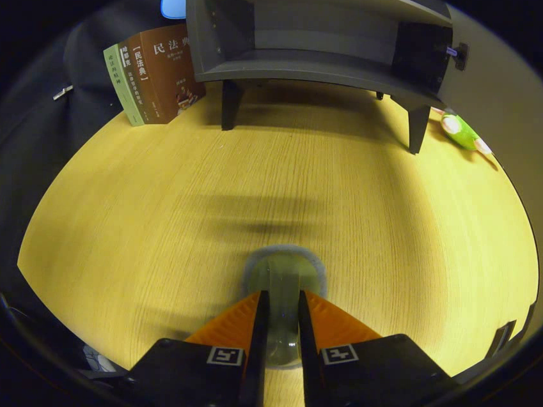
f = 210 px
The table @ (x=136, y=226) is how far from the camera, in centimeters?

The table @ (x=136, y=226) sits about 24 centimeters away.

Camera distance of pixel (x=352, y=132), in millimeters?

Maybe 328 millimeters.

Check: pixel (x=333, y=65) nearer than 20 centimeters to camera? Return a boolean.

False

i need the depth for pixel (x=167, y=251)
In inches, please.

Maybe 8 inches.

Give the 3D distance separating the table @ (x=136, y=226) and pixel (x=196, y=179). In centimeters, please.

The distance is about 11 centimeters.

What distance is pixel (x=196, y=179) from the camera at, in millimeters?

The depth is 277 millimeters.

